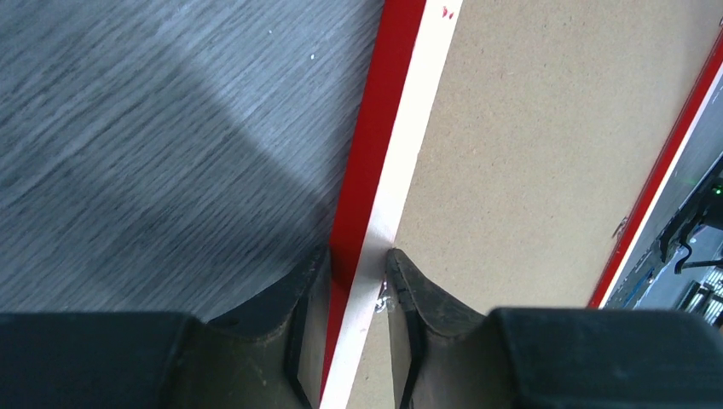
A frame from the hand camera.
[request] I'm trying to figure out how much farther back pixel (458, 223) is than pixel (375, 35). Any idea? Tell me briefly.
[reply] Relative to pixel (375, 35), pixel (458, 223) is further back by 0.052 m.
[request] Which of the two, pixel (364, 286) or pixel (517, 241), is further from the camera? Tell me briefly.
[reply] Out of pixel (364, 286) and pixel (517, 241), the one further from the camera is pixel (517, 241).
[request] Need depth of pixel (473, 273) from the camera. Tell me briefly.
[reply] Along the camera's viewing axis, pixel (473, 273) is 0.204 m out.
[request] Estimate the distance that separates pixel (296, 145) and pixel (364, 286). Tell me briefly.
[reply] Going straight from pixel (296, 145) to pixel (364, 286) covers 0.059 m.
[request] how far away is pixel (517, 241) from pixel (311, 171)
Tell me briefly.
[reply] The real-world distance between pixel (311, 171) and pixel (517, 241) is approximately 0.145 m.
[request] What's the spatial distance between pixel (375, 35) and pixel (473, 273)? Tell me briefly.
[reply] distance from pixel (375, 35) to pixel (473, 273) is roughly 0.137 m
